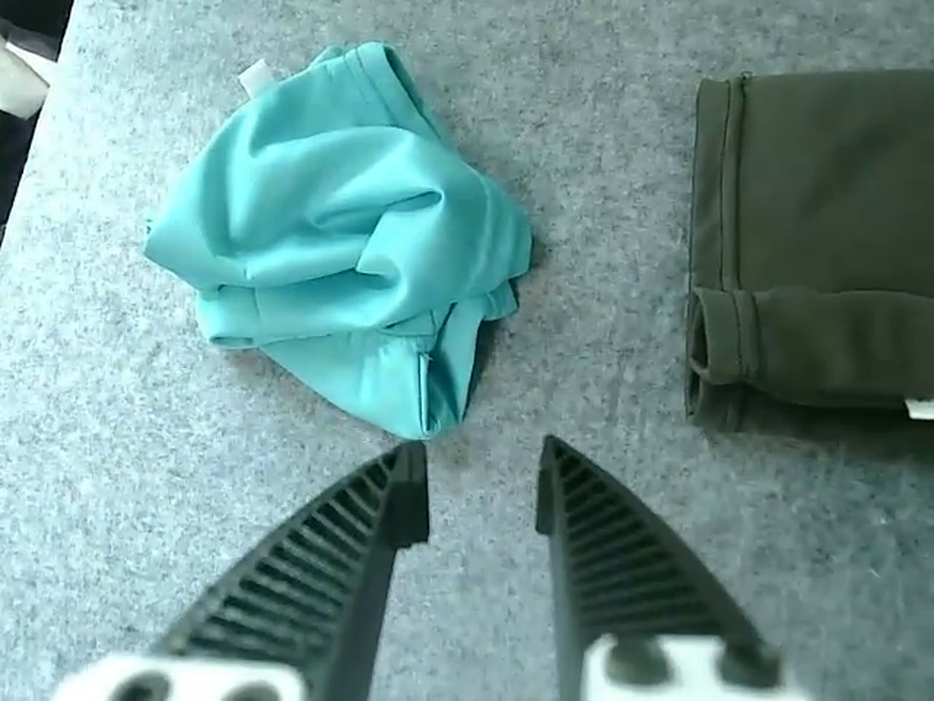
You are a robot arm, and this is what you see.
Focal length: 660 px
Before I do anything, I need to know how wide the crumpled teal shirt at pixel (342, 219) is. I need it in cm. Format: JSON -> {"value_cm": 15.6}
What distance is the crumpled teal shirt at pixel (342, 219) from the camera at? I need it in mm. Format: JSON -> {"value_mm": 285}
